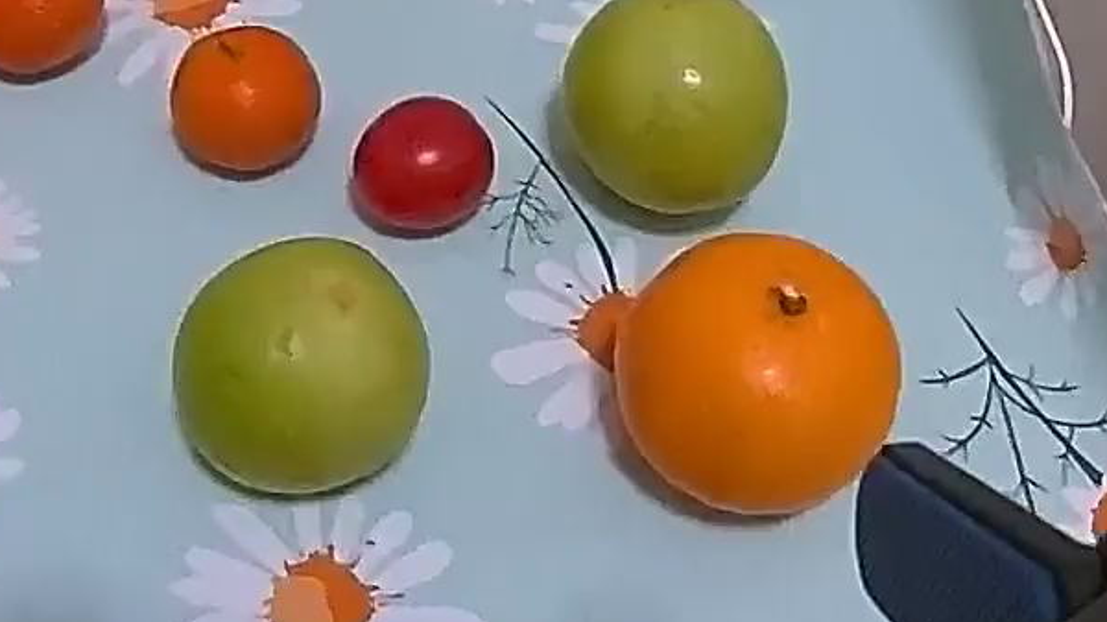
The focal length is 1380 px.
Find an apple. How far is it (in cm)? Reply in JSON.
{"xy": [299, 357], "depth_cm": 26.6}
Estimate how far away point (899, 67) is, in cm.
38.1
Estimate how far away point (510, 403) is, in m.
0.309
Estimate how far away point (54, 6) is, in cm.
35.2
